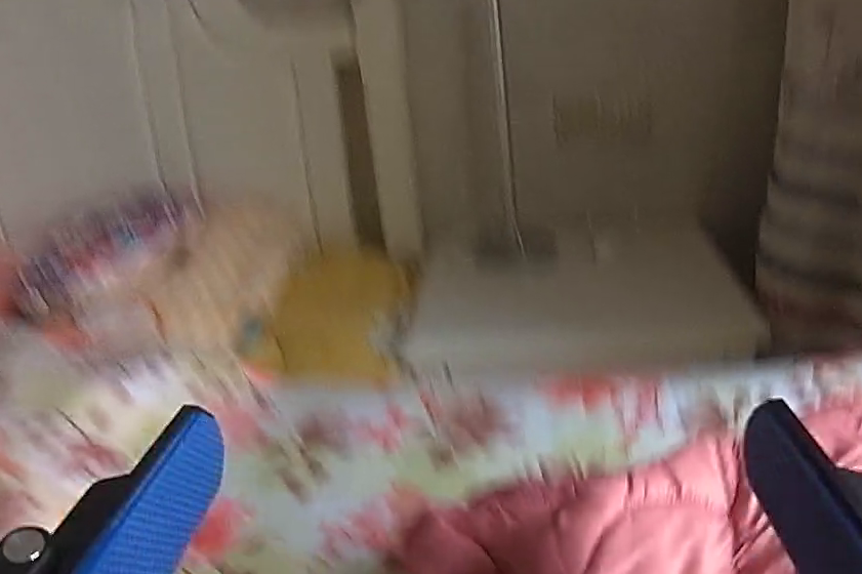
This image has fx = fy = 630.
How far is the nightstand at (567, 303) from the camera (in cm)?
99.3
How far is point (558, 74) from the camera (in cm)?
111.2
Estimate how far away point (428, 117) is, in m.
1.146
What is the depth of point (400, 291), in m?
1.060
